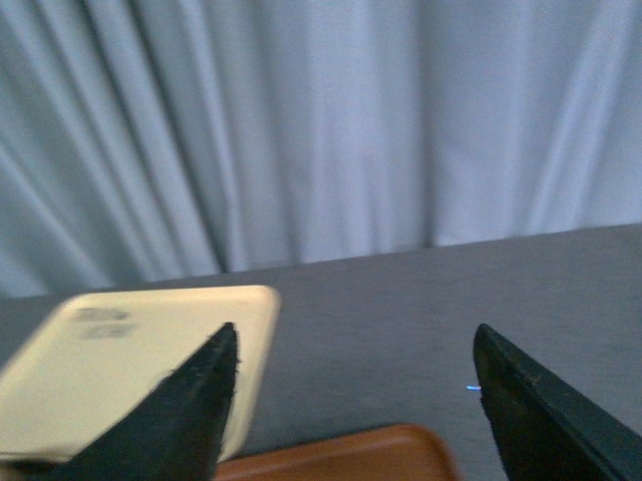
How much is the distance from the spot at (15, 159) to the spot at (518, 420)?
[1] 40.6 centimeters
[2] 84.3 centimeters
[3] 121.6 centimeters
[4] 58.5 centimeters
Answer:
[4] 58.5 centimeters
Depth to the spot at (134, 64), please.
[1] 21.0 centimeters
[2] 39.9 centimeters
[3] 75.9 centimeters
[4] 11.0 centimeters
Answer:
[2] 39.9 centimeters
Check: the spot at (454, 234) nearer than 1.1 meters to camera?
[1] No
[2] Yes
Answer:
[2] Yes
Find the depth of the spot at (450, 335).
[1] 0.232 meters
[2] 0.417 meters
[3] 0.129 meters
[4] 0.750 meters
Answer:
[2] 0.417 meters
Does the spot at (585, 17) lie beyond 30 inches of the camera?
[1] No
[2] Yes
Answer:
[1] No
